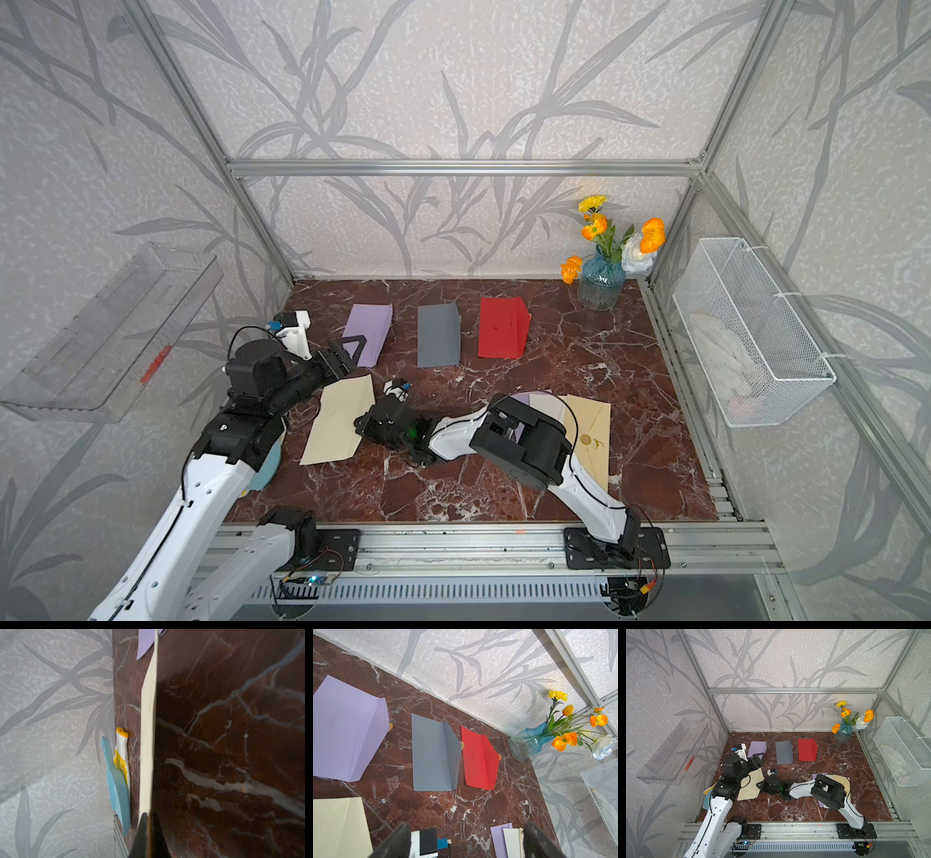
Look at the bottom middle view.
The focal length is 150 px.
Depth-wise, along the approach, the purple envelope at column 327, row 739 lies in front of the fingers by twenty centimetres.
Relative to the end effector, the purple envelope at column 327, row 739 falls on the left.
